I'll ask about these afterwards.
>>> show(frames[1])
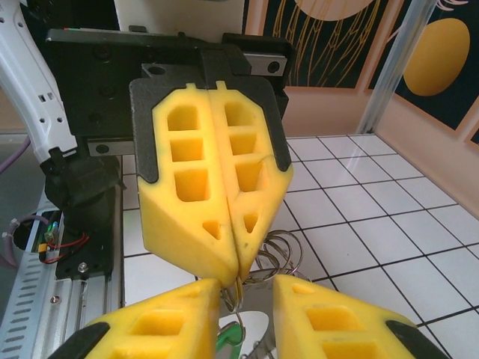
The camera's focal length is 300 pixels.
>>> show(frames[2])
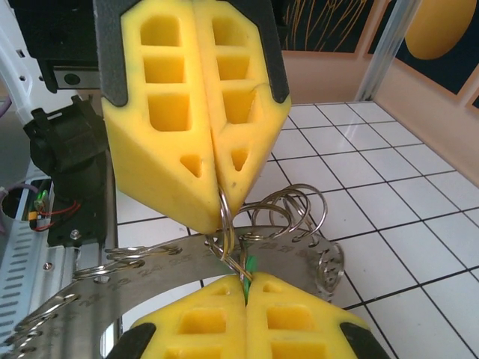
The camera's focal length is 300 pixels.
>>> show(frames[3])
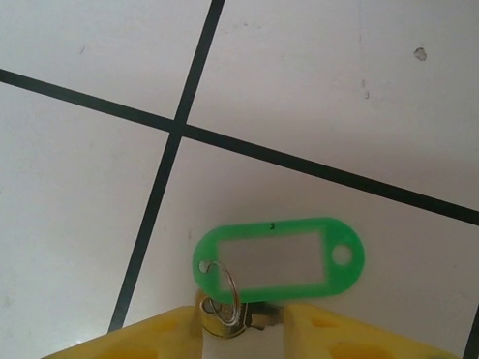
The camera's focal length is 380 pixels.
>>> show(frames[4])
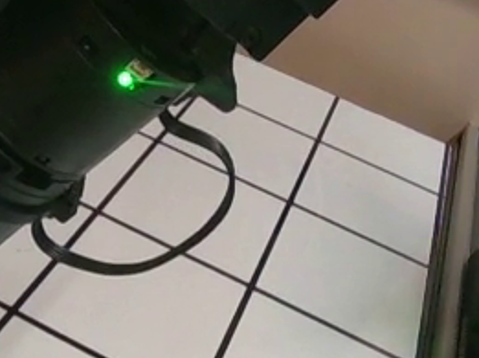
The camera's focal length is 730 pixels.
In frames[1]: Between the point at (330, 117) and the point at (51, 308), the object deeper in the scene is the point at (330, 117).
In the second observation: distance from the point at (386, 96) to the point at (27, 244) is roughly 35.8 in
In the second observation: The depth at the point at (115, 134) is 2.8 in.
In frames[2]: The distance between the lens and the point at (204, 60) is 3.1 in.
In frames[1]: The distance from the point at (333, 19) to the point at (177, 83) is 28.9 in.
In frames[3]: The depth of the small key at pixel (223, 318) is 4.4 in.
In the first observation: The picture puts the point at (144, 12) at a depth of 4.6 in.
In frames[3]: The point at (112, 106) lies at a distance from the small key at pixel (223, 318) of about 2.9 in.
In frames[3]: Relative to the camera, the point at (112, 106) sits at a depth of 4.6 in.
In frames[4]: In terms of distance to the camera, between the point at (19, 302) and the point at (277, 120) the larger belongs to the point at (277, 120).
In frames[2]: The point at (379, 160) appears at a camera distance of 24.9 in.
